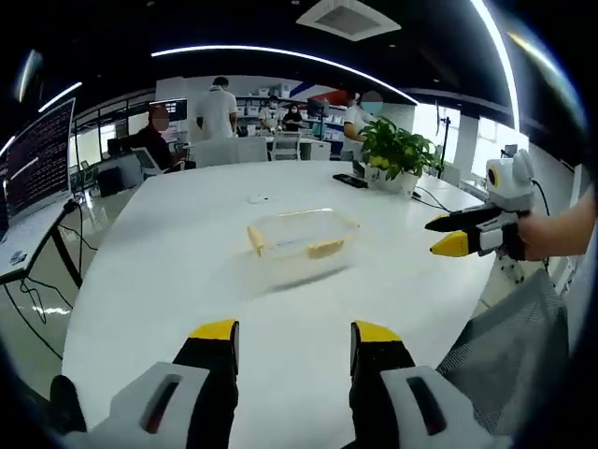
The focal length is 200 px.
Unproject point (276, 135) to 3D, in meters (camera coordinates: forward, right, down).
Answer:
(2.972, -0.320, -1.587)

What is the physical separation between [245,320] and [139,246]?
1.031ft

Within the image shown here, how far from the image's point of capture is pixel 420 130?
476.5 centimetres

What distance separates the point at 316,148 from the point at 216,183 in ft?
10.000

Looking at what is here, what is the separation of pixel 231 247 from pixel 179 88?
5.857 meters

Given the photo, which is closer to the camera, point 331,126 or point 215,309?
point 215,309

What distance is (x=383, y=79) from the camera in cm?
407.1

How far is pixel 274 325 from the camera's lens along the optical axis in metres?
0.236

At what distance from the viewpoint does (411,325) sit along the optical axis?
0.233m

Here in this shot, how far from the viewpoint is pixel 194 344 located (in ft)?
0.232

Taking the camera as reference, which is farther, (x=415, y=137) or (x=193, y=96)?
(x=193, y=96)

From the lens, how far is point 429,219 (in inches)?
23.11

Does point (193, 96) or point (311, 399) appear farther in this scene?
point (193, 96)

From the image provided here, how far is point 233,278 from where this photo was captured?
30.4cm

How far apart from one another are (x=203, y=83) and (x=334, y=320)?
19.885 ft

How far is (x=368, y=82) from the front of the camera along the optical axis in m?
4.966

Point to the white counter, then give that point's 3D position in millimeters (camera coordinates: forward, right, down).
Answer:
(186,281), at (283, -180, 81)

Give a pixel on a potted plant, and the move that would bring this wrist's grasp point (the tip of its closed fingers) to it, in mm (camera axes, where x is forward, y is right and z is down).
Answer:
(396, 152), offset (566, 418, -374)

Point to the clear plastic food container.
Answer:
[301,241]

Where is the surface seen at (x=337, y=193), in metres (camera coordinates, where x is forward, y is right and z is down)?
(0.711, 0.156, -0.143)
